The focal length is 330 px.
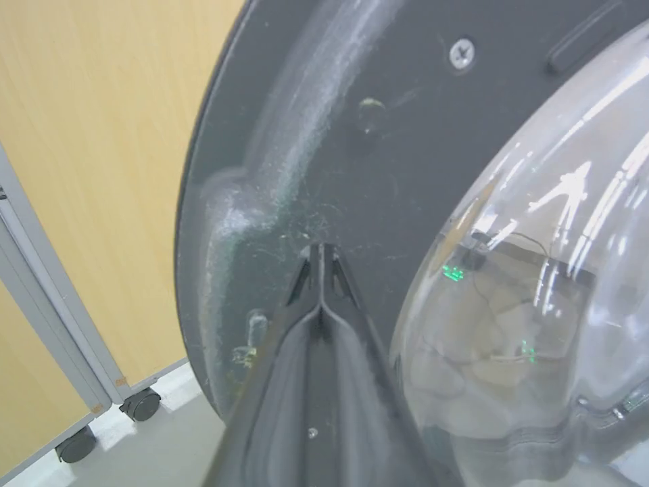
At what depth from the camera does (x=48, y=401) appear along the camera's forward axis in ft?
1.916

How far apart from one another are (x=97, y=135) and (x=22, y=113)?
0.093 metres

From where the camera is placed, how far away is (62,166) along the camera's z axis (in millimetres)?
485

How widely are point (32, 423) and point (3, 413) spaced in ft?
0.185

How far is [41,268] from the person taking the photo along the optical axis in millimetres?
513

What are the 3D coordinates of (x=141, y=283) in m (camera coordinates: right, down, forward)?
(-0.349, 0.077, 0.628)

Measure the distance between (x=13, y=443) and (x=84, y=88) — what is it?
0.623 metres

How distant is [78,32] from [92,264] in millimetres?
359

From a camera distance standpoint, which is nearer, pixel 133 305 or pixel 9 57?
pixel 9 57

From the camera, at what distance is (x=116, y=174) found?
538mm

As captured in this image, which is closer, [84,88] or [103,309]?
[84,88]

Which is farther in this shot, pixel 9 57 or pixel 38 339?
pixel 38 339

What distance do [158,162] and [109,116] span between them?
0.330 feet

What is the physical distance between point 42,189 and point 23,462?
0.514m

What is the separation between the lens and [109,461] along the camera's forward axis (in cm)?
62.5

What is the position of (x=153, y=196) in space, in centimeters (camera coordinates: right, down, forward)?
(-30.7, -8.4, 58.8)

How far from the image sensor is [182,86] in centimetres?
55.4

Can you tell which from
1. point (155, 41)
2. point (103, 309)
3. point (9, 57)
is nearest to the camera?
point (9, 57)

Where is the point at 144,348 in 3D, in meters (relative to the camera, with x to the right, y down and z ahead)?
(-0.368, 0.213, 0.674)

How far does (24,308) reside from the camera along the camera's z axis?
0.513m

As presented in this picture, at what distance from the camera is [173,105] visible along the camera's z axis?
1.825ft

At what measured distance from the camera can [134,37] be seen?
0.485 metres

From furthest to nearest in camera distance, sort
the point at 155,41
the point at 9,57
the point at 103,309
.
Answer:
the point at 103,309, the point at 155,41, the point at 9,57
